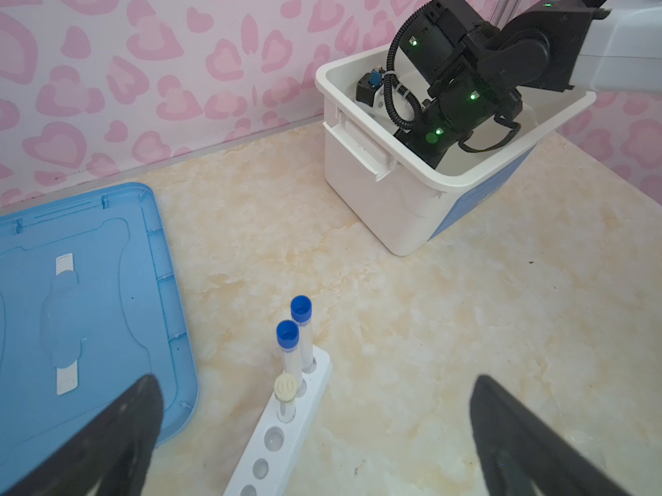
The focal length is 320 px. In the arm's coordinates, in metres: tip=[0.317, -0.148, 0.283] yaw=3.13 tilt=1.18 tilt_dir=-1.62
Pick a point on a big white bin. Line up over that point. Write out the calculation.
Big white bin: pixel (407, 199)
Spot straight below the gripper: (289, 465)
Gap right in the image ~ 0.126 m
Gap up in the image ~ 0.223 m
Image right, in the arm's axes = (cos(yaw), sin(yaw)) = (cos(3.13), sin(3.13)) = (-1.000, 0.012)
Image up, in the arm's axes = (-sin(yaw), cos(yaw)) = (-0.012, -1.000)
Move = gap right * image right + gap up * image up = 0.126 * (-1.000, 0.012) + 0.223 * (-0.012, -1.000) = (-0.129, -0.221) m
Target = tip + move = (0.317, -0.148) + (-0.129, -0.221) = (0.188, -0.369) m
Distance to move = sqrt((-0.129)**2 + (-0.221)**2) = 0.256 m
Lined up already (within 0.02 m)? 0.256 >= 0.02, so no
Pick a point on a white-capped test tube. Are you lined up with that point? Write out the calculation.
White-capped test tube: pixel (284, 384)
Spot straight below the gripper: (289, 465)
Gap right in the image ~ -0.006 m
Gap up in the image ~ 0.031 m
Image right, in the arm's axes = (cos(yaw), sin(yaw)) = (cos(3.13), sin(3.13)) = (-1.000, 0.012)
Image up, in the arm's axes = (-sin(yaw), cos(yaw)) = (-0.012, -1.000)
Move = gap right * image right + gap up * image up = -0.006 * (-1.000, 0.012) + 0.031 * (-0.012, -1.000) = (0.006, -0.031) m
Target = tip + move = (0.317, -0.148) + (0.006, -0.031) = (0.323, -0.179) m
Distance to move = sqrt(0.006**2 + (-0.031)**2) = 0.032 m
Lined up (within 0.02 m)? 0.032 >= 0.02, so no
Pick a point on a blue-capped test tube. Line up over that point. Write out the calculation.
Blue-capped test tube: pixel (300, 305)
Spot straight below the gripper: (289, 465)
Gap right in the image ~ 0.003 m
Gap up in the image ~ 0.079 m
Image right, in the arm's axes = (cos(yaw), sin(yaw)) = (cos(3.13), sin(3.13)) = (-1.000, 0.012)
Image up, in the arm's axes = (-sin(yaw), cos(yaw)) = (-0.012, -1.000)
Move = gap right * image right + gap up * image up = 0.003 * (-1.000, 0.012) + 0.079 * (-0.012, -1.000) = (-0.004, -0.079) m
Target = tip + move = (0.317, -0.148) + (-0.004, -0.079) = (0.313, -0.227) m
Distance to move = sqrt((-0.004)**2 + (-0.079)**2) = 0.079 m
Lined up already (within 0.02 m)? 0.079 >= 0.02, so no
